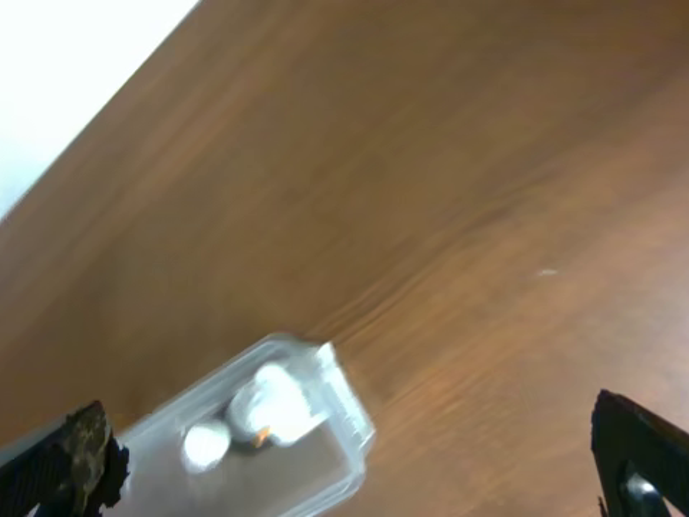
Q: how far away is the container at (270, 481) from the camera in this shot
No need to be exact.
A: 46 centimeters
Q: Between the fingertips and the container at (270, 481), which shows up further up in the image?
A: The fingertips
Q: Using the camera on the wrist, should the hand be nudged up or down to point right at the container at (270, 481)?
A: Down
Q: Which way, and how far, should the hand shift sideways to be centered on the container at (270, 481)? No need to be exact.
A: 6 centimeters to the left
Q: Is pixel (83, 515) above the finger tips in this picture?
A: No
